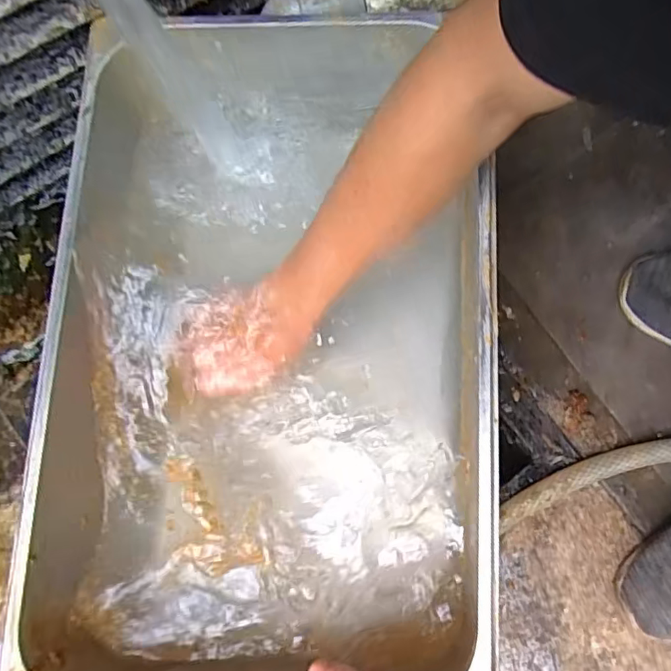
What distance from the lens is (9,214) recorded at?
2.015ft

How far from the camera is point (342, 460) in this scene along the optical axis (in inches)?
16.98

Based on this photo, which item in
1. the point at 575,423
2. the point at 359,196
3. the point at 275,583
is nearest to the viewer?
the point at 359,196

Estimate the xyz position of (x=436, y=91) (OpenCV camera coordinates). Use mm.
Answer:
(57, -128, 295)

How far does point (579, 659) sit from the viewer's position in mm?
421

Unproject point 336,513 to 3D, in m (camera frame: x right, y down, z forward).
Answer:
(0.003, 0.144, 0.419)

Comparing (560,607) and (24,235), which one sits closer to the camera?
(560,607)

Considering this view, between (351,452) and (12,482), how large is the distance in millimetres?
344

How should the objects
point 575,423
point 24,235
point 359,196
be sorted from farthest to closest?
point 24,235, point 575,423, point 359,196

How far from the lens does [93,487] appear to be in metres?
0.446

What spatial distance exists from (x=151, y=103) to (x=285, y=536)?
0.381 m

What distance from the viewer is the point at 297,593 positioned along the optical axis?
1.379 feet

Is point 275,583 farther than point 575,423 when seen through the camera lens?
No

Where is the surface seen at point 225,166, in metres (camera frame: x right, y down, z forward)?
(-0.088, -0.142, 0.507)

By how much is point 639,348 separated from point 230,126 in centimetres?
43.1

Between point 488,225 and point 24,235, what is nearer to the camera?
point 488,225

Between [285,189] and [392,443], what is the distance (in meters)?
0.245

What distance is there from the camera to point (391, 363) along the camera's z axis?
1.504 ft

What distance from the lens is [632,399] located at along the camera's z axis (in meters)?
0.470

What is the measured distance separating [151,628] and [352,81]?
1.582 feet

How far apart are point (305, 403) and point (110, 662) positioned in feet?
0.781

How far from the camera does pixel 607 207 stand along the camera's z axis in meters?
0.533

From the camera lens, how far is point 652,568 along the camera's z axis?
0.401 meters
